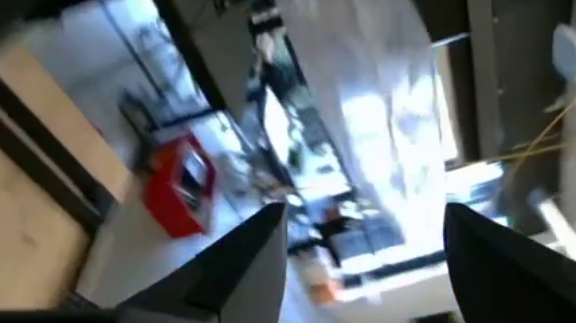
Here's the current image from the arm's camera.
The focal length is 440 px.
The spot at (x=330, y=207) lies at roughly 3.10 m from the camera.
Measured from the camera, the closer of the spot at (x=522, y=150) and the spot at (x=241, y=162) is the spot at (x=522, y=150).
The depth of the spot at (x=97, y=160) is 0.82 m.
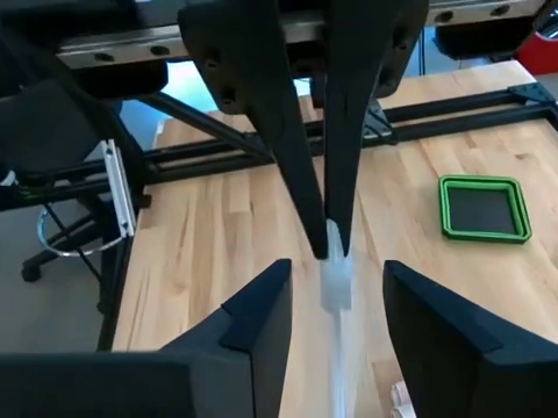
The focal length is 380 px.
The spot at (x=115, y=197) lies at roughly 0.61 m from the camera.
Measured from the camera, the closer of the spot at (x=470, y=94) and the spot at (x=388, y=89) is the spot at (x=388, y=89).
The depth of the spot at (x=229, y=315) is 0.07 m.
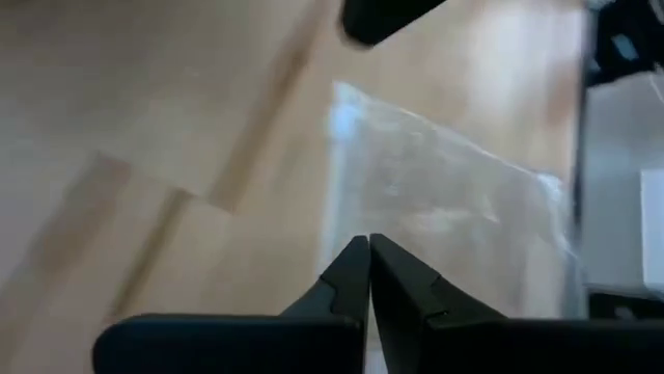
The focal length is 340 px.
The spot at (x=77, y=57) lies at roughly 0.09 m from the camera.
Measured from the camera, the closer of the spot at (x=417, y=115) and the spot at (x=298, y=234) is the spot at (x=298, y=234).
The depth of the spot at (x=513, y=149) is 0.22 m.
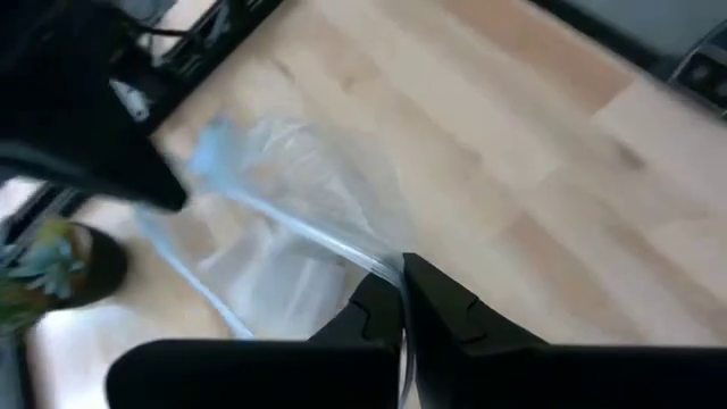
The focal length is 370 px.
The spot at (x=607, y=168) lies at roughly 0.28 m from the camera.
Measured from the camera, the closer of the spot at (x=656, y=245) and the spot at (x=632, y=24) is the spot at (x=656, y=245).
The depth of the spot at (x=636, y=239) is 0.26 m.
